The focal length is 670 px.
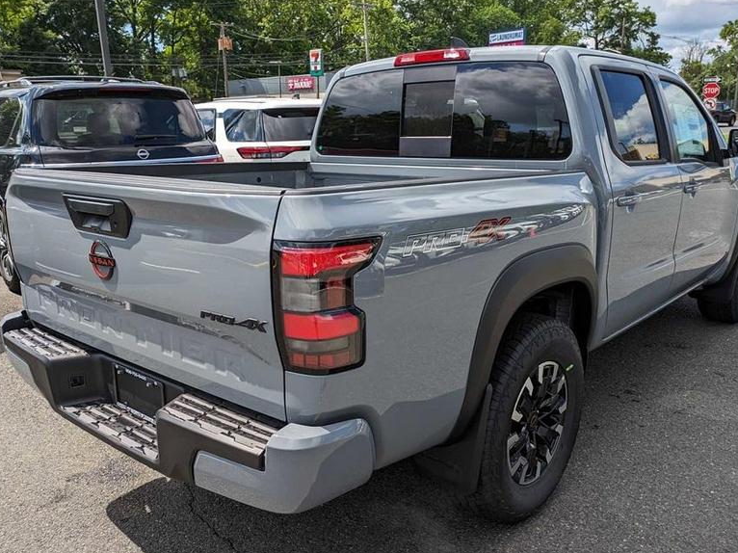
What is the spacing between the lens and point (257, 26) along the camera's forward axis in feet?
228

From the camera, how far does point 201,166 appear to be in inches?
143

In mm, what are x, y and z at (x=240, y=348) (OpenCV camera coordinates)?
(-395, 221, 2060)

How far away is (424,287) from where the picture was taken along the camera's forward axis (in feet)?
6.84

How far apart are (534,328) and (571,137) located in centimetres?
98

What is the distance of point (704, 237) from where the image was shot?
4.33 meters

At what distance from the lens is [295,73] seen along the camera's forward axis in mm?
70343

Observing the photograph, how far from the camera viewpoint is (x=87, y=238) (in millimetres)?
2532

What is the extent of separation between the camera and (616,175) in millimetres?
3219

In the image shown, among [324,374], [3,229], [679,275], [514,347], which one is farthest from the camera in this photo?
[3,229]

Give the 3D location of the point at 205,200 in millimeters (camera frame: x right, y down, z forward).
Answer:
(-485, -224, 2012)

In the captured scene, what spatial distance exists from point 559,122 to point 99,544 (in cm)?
271

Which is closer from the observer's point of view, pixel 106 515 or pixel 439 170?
pixel 106 515

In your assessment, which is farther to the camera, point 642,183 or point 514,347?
point 642,183

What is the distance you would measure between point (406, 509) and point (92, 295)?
62.4 inches

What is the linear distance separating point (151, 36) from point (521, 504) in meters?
71.0

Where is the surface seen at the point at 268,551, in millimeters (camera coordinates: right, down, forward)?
(-399, 1092, 2634)

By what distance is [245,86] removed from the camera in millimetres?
51969

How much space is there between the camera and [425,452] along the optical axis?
2494 mm

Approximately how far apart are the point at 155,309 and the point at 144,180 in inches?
18.4

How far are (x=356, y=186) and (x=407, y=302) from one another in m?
0.38

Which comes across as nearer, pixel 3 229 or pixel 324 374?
pixel 324 374

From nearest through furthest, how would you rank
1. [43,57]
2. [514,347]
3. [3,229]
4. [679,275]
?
1. [514,347]
2. [679,275]
3. [3,229]
4. [43,57]
